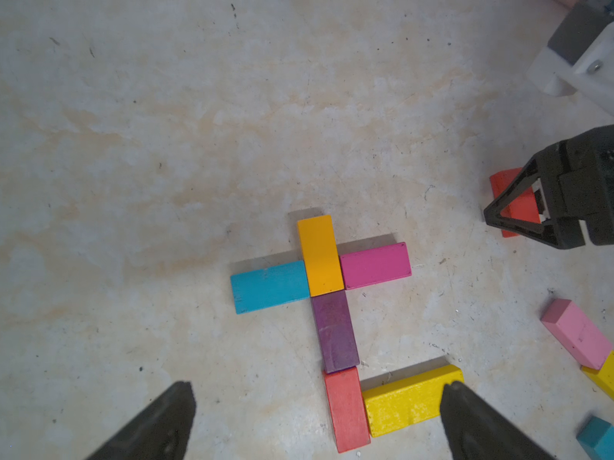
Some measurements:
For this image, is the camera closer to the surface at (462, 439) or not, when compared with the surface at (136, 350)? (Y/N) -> Y
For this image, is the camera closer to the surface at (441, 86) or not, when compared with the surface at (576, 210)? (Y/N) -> N
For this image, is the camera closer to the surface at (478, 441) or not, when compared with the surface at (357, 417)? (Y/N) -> Y
